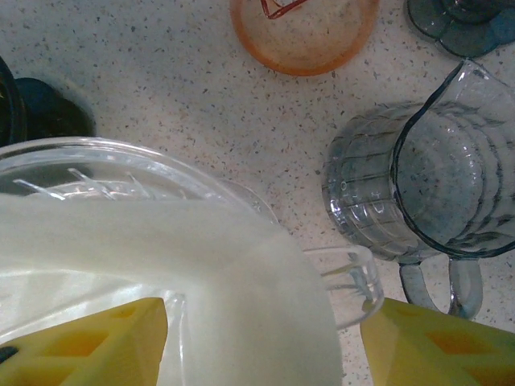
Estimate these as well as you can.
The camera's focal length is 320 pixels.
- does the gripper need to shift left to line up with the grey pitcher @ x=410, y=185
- no
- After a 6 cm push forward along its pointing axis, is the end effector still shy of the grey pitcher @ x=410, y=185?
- yes
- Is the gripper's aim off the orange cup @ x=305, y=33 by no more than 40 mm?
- no
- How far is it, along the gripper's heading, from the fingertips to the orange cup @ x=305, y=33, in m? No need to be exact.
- roughly 0.20 m
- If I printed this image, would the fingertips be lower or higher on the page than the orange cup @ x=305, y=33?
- lower
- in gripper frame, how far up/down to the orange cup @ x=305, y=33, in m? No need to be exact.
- 0.08 m up
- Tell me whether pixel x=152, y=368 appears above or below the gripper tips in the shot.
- below
